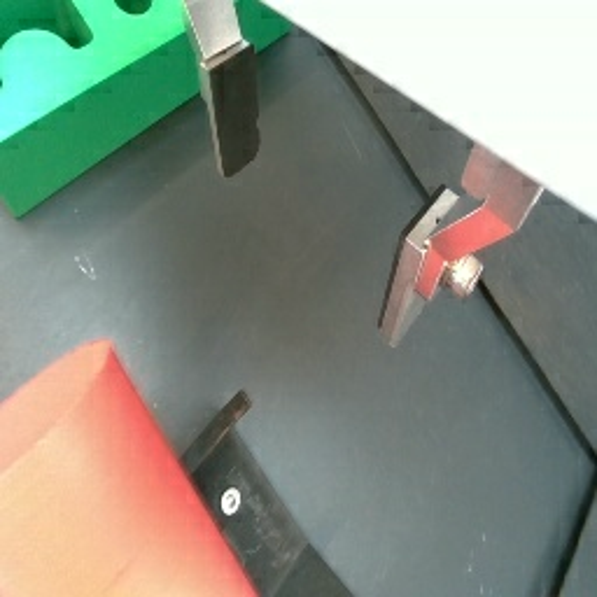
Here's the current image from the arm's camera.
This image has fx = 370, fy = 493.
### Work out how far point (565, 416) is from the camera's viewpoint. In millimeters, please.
295 mm.

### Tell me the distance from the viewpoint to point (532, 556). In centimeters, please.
26.0 cm.

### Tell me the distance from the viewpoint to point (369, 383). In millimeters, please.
252 mm.

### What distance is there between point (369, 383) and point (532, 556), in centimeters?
15.3 cm.

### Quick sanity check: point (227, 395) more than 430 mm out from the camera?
No.

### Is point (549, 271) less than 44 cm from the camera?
Yes.

